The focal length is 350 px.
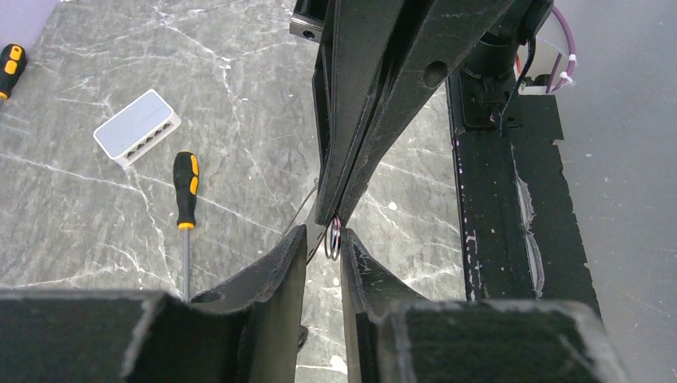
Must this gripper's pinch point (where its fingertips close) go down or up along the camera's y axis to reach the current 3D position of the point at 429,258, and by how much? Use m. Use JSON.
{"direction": "down", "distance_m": 0.052}

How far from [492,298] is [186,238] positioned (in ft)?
1.13

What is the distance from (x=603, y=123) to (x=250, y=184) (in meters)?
0.43

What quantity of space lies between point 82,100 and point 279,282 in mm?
616

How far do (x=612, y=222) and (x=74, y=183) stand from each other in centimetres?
66.1

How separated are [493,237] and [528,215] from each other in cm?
4.6

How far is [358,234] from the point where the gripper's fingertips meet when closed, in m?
0.24

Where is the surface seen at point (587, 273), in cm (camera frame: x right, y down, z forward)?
(24.8, 7.9, 33.8)

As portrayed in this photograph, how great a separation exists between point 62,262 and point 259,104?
31.8cm

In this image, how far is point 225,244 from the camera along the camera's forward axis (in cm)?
40.4

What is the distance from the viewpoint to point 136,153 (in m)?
0.47

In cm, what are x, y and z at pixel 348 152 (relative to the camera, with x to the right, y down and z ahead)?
(0.4, -1.6, 13.5)

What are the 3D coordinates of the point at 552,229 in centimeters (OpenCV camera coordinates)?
(22.6, 3.8, 36.0)

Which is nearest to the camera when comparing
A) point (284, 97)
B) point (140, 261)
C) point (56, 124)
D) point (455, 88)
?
point (140, 261)

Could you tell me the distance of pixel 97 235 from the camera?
1.416 ft

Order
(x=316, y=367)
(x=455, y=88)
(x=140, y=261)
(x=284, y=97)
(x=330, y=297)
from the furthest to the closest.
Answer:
(x=284, y=97), (x=455, y=88), (x=140, y=261), (x=330, y=297), (x=316, y=367)

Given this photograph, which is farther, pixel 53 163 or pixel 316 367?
pixel 53 163

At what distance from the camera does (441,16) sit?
0.332 ft

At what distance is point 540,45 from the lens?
462 mm

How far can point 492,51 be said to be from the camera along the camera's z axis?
39.9 centimetres

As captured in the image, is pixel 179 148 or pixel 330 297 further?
pixel 179 148

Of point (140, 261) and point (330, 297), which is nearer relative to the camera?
point (330, 297)

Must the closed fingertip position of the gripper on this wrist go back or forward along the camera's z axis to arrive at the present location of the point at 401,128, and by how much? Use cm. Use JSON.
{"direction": "back", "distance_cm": 1.9}

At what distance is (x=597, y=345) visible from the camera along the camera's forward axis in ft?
0.10

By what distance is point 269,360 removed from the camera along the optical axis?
2.89 inches

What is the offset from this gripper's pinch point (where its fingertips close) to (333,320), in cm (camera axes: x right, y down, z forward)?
(0.2, 11.3, 20.5)

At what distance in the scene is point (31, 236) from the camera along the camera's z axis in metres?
0.44
